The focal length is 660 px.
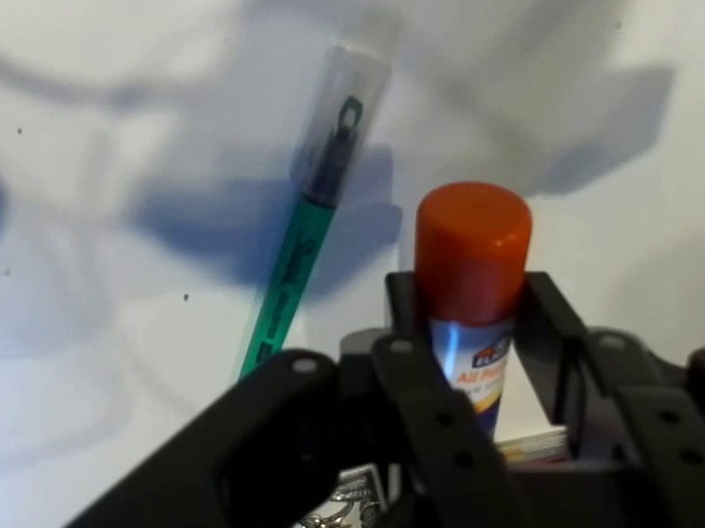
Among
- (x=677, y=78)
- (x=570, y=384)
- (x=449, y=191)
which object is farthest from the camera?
(x=677, y=78)

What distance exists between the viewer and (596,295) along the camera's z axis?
0.259 metres

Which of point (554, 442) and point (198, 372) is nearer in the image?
point (198, 372)

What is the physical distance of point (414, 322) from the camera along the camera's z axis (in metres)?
0.141

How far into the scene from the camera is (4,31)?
0.147 metres

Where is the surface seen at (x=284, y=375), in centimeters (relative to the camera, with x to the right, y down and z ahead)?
(-1.2, 2.0, 11.6)

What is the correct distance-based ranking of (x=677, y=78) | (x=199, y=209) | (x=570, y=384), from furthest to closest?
(x=677, y=78) > (x=199, y=209) > (x=570, y=384)

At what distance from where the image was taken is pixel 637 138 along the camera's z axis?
8.58 inches

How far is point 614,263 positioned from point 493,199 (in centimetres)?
11.4

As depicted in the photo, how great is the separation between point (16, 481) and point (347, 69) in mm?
178

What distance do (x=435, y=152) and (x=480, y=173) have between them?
19 mm

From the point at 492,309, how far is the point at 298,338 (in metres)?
0.090

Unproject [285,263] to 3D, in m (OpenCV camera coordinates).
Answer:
(-0.020, 0.000, 0.199)

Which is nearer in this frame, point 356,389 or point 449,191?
point 356,389

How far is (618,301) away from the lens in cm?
26.5

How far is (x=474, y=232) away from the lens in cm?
14.6

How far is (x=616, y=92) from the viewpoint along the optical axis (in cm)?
20.5

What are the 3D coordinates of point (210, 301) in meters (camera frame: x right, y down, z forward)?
(-0.045, 0.012, 0.207)

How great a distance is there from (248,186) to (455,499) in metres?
0.126

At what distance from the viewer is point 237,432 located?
0.102m

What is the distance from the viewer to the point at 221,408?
109mm

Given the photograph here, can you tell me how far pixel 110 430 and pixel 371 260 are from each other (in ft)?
0.351

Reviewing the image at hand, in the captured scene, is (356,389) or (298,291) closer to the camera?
(356,389)
